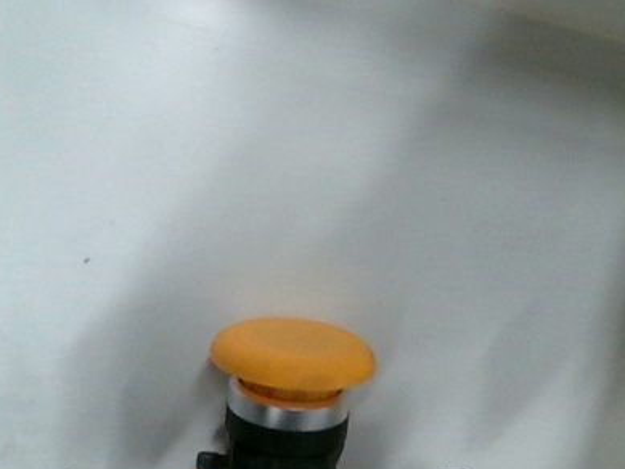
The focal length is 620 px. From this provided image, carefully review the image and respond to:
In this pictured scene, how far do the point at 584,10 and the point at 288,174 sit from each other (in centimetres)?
8.2

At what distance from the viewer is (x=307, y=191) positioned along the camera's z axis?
0.533 feet

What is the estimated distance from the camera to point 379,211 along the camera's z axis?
6.52 inches

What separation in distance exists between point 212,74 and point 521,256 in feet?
0.314

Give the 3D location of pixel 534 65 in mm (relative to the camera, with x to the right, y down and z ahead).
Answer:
(58, -45, 166)

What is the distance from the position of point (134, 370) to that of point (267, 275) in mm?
43

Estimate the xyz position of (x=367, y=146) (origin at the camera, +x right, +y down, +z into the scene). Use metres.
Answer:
(0.014, -0.023, 0.163)

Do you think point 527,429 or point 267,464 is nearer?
point 267,464

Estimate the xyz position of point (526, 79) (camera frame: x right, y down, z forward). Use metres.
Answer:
(0.056, -0.041, 0.166)

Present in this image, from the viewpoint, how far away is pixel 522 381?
17.7 centimetres

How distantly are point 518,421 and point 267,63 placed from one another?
122 mm

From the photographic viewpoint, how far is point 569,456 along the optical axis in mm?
182

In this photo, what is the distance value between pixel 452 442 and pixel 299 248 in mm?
72

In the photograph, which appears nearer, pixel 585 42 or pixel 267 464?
pixel 267 464

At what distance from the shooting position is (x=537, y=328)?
0.176 m

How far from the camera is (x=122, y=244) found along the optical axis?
0.158 m

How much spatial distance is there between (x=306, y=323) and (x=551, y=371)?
0.074 m

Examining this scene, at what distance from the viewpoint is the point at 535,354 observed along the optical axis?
0.580ft

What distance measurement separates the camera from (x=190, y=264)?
16.1 centimetres

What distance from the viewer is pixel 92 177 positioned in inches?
6.09
